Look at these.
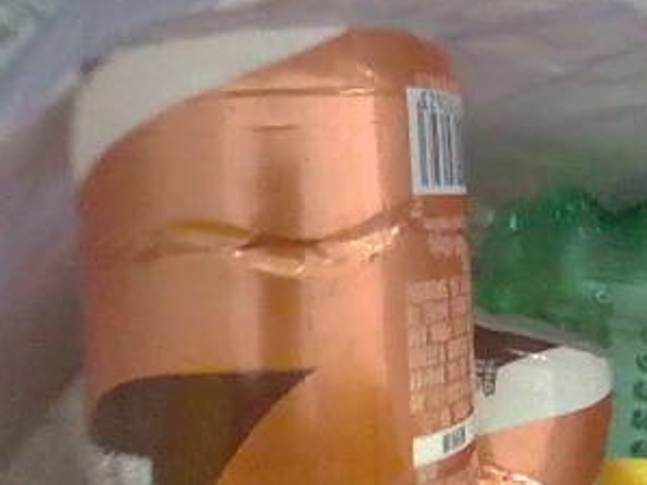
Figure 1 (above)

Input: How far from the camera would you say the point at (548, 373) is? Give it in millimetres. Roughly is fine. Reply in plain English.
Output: Along the camera's viewing axis, the point at (548, 373) is 161mm out.
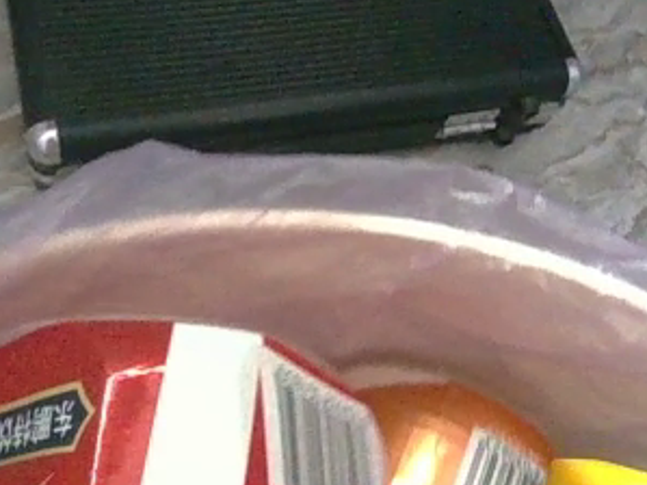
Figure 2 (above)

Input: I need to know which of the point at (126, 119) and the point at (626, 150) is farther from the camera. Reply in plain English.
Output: Of the point at (126, 119) and the point at (626, 150), the more distant from the viewpoint is the point at (626, 150).
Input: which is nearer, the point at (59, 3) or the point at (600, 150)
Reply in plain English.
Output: Of the two, the point at (59, 3) and the point at (600, 150), the one nearest the camera is the point at (59, 3).
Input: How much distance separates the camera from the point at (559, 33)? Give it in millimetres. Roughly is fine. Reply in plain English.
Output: In camera coordinates, the point at (559, 33) has a depth of 477mm.
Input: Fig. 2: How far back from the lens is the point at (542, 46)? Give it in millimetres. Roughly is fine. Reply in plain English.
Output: From the lens, the point at (542, 46) is about 469mm away.
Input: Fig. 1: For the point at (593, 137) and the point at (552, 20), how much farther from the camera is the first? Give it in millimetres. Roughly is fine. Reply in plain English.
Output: The point at (593, 137) is more remote from the camera than the point at (552, 20) by 35mm.
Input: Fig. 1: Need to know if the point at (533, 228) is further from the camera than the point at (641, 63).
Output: yep
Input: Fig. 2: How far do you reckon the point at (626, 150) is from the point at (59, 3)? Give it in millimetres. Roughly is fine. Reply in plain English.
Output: A string stretched from the point at (626, 150) to the point at (59, 3) would measure 348mm.
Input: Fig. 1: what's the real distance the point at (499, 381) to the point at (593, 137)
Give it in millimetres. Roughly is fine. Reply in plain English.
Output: As the crow flies, the point at (499, 381) to the point at (593, 137) is 85mm.
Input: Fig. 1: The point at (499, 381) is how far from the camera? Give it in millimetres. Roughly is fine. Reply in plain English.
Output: The image puts the point at (499, 381) at a depth of 161mm.
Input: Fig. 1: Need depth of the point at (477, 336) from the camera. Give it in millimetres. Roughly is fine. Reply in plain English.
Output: The image puts the point at (477, 336) at a depth of 163mm.
